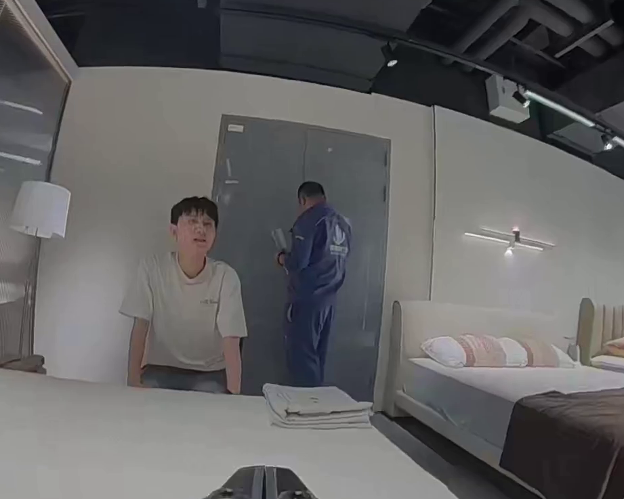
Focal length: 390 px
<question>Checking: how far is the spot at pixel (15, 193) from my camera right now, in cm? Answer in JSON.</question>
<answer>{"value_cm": 214.4}</answer>
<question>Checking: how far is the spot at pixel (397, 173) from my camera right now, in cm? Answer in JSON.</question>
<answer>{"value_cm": 327.4}</answer>
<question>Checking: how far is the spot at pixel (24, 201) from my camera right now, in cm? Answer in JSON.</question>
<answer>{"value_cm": 184.4}</answer>
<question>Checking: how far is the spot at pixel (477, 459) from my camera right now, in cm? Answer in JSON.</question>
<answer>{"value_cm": 186.9}</answer>
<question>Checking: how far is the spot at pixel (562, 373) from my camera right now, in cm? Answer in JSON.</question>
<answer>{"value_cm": 235.3}</answer>
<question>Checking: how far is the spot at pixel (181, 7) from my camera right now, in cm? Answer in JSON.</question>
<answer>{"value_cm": 301.2}</answer>
